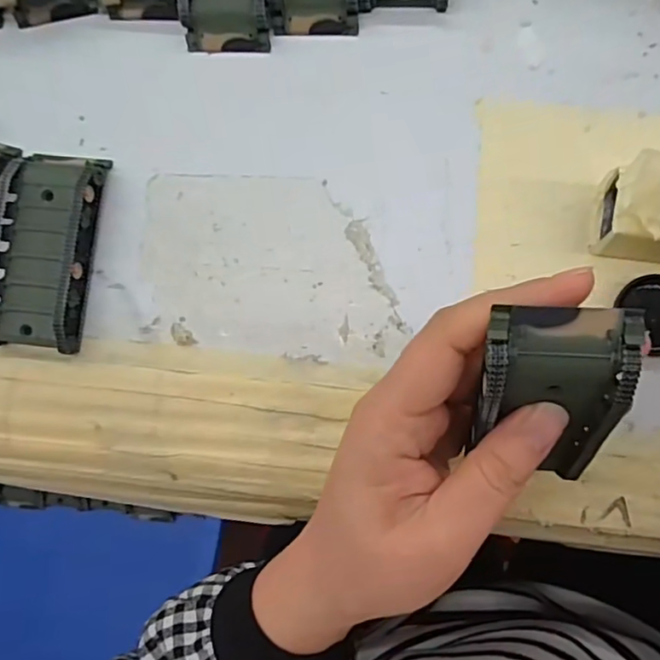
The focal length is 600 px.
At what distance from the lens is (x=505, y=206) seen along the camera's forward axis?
0.28 m

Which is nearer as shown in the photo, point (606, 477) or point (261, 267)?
point (606, 477)

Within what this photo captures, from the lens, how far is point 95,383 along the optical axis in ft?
0.98

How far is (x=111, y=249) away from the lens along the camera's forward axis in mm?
316

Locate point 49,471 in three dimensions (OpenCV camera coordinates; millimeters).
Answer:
(-136, 70, 306)

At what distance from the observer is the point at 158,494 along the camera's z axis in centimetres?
29.3

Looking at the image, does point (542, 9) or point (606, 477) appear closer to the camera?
point (606, 477)

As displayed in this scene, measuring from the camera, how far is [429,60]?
0.30m

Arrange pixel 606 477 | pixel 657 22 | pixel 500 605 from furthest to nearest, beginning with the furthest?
pixel 500 605 → pixel 657 22 → pixel 606 477

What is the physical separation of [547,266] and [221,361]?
0.526 feet

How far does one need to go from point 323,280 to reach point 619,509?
0.560 feet

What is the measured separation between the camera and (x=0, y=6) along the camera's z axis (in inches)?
13.17

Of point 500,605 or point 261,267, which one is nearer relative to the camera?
point 261,267

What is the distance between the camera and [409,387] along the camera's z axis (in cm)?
18.7

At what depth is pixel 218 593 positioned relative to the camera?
0.27 metres

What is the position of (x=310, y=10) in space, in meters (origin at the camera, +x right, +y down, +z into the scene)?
(-0.008, -0.157, 0.310)

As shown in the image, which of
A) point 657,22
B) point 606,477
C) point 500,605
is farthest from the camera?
point 500,605

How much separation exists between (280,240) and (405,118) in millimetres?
86

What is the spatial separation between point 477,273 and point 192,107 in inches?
6.60

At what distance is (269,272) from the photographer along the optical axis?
29.9 cm

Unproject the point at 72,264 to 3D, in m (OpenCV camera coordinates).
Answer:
(-0.120, -0.030, 0.301)

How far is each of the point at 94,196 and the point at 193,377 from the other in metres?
0.10
